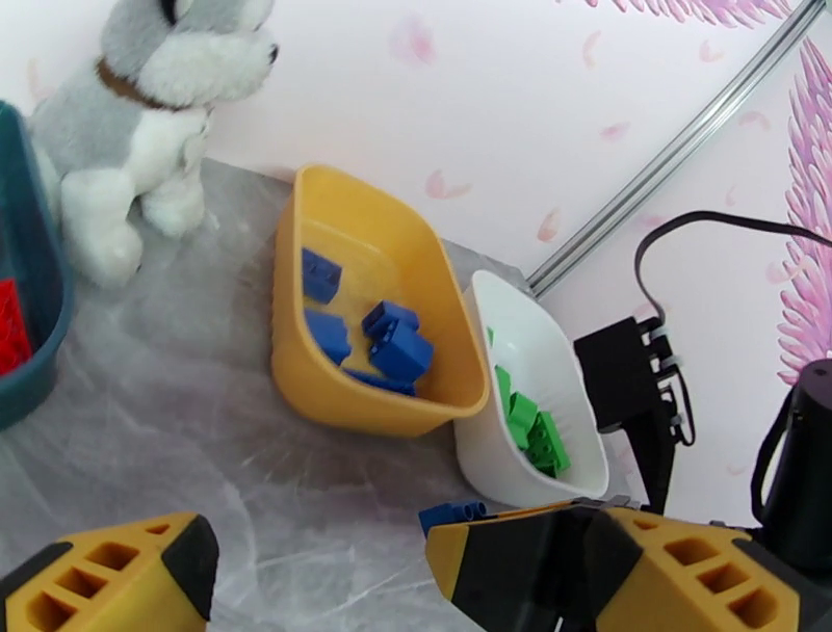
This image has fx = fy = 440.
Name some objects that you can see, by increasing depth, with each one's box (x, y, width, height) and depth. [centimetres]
gray plush dog: [29, 0, 249, 287]; 18.5 cm
green toy brick: [506, 422, 23, 29]; 39.7 cm
green toy brick: [528, 412, 43, 62]; 40.0 cm
green toy brick: [509, 392, 29, 41]; 40.6 cm
green toy brick: [495, 365, 17, 56]; 41.2 cm
yellow plastic bin: [272, 165, 218, 273]; 45.8 cm
white plastic bin: [454, 270, 154, 238]; 51.4 cm

